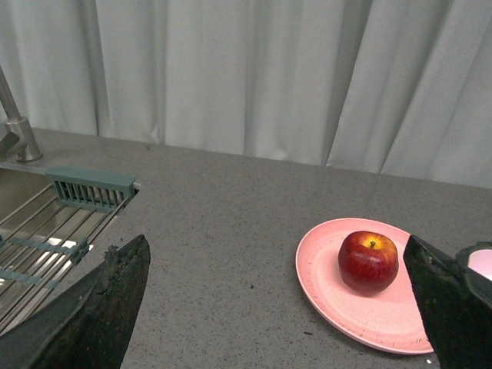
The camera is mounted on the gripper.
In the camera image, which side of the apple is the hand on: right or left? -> Left.
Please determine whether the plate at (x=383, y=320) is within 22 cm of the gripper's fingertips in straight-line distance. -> No.
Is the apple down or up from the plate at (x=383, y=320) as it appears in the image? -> Up.
